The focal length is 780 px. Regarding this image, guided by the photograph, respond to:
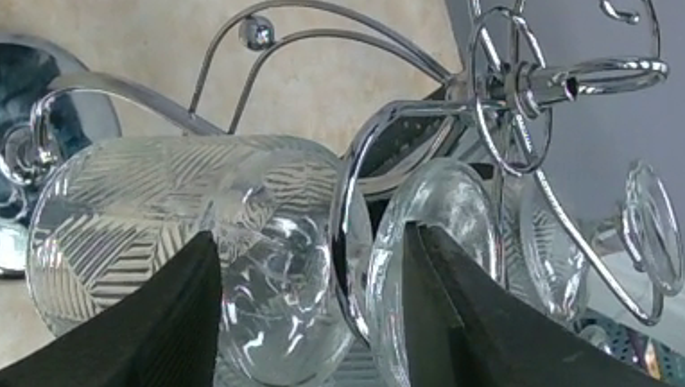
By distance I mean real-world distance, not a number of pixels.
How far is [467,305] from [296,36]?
0.572 metres

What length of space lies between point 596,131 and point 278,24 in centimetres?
44.9

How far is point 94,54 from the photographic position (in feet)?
1.643

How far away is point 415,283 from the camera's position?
0.417 feet

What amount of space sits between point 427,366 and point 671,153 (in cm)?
84.5

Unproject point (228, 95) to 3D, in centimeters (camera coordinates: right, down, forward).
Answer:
(-8.8, -7.6, 59.4)

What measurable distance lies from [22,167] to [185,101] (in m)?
0.155

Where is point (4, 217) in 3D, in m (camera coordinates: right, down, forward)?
(-0.189, 0.013, 0.427)

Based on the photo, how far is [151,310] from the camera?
0.101 meters

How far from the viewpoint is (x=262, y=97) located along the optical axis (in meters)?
0.627

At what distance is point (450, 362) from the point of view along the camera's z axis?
0.097 m

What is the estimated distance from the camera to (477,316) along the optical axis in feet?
0.327

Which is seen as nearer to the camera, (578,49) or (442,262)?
(442,262)

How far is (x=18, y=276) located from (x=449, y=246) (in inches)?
14.49

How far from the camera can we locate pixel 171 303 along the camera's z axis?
0.342 ft

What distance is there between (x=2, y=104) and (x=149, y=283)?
0.362 m

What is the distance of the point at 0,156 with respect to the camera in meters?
0.424

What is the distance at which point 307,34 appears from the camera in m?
0.656

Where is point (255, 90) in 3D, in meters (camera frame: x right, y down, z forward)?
(-0.071, -0.083, 0.620)
